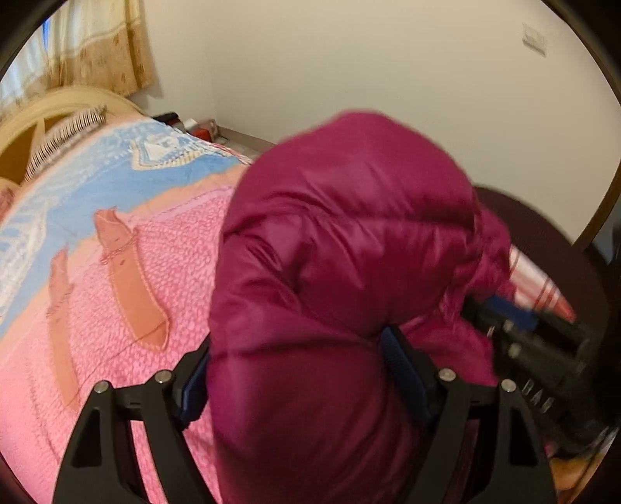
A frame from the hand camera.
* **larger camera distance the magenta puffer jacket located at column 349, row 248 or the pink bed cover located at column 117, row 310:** the pink bed cover
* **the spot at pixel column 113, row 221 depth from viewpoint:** 25.1cm
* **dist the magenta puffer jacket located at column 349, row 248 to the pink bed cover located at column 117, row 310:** 21.0cm
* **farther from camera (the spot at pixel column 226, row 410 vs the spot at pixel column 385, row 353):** the spot at pixel column 385, row 353
